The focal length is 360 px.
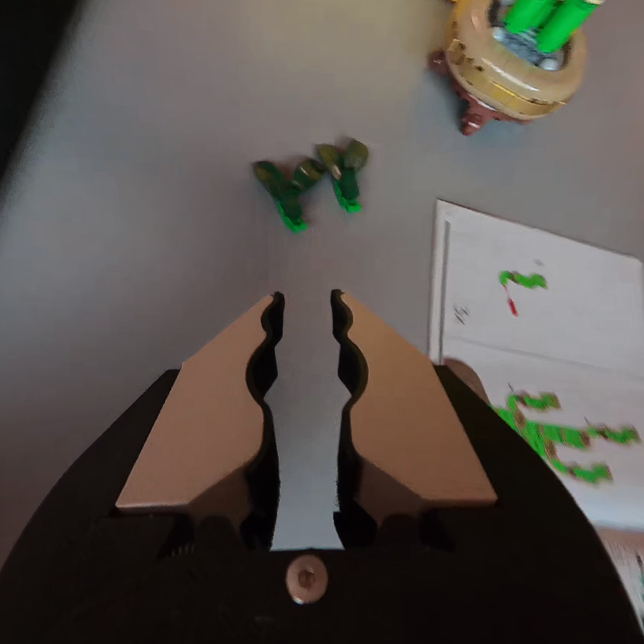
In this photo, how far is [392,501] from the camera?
0.219 feet

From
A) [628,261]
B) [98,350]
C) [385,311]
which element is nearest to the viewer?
[98,350]

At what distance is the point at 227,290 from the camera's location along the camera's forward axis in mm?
198

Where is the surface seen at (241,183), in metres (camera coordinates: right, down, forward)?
(-0.049, -0.084, 0.218)

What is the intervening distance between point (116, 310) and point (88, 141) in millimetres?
100

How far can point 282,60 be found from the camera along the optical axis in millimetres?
252

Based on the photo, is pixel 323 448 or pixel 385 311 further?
pixel 385 311

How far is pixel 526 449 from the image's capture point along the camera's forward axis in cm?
7.4

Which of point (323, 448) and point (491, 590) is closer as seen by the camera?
point (491, 590)

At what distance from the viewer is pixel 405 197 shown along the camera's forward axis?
0.248 meters

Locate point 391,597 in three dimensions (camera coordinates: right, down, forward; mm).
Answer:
(9, 37, 48)

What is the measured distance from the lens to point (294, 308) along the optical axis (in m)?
0.206

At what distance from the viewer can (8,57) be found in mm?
181

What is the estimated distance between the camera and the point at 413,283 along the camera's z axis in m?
0.232

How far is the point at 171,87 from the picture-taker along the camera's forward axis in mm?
222

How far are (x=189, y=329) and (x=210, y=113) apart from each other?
0.455 ft

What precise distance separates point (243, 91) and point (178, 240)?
115 mm

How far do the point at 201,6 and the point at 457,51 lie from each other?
0.173 m

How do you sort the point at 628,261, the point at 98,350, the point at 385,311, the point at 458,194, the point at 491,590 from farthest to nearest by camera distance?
the point at 628,261, the point at 458,194, the point at 385,311, the point at 98,350, the point at 491,590

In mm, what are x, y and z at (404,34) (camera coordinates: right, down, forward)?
(65, -227, 291)

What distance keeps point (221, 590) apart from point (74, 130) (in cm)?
24.1

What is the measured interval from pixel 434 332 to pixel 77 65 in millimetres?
263
